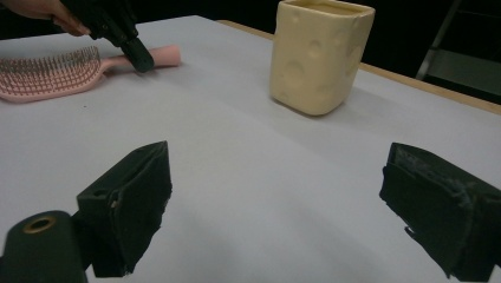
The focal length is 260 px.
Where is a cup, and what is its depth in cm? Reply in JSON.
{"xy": [319, 53], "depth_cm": 25.1}
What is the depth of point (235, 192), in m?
0.202
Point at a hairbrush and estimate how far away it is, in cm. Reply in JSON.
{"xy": [53, 73], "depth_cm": 32.5}
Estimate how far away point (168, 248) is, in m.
0.162
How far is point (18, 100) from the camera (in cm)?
28.4
